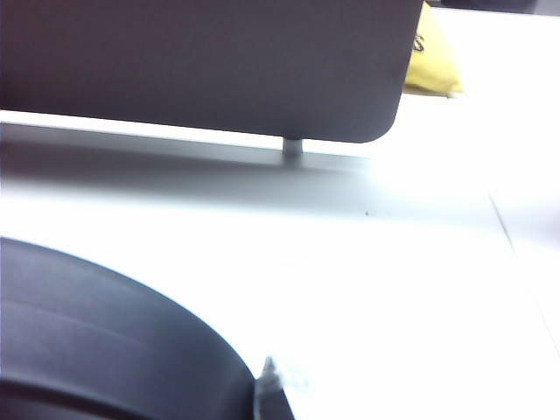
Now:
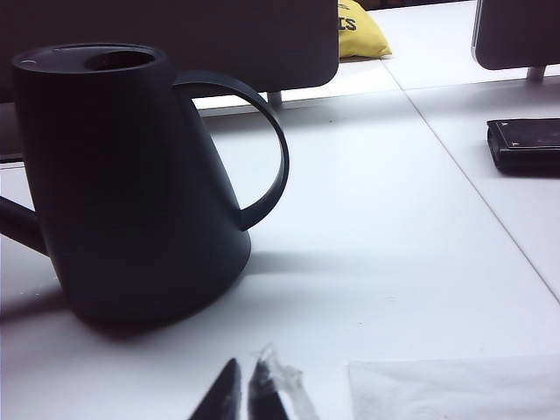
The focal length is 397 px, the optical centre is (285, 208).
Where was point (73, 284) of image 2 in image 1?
out of view
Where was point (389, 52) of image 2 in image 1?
[461, 91]
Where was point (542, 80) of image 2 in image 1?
out of view
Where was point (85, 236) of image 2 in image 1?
out of view
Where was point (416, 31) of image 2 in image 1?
[494, 55]
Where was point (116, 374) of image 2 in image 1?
out of view
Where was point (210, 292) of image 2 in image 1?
out of view
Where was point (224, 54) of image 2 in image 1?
[229, 80]
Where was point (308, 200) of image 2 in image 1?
out of view
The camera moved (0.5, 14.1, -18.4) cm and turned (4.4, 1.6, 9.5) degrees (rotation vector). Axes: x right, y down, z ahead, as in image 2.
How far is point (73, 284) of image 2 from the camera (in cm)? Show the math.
Same point in image 1: out of view, so can't triangulate
Depth ≈ 27.6 cm
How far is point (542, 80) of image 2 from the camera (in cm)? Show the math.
Same point in image 1: out of view, so can't triangulate
Depth ≈ 60.2 cm
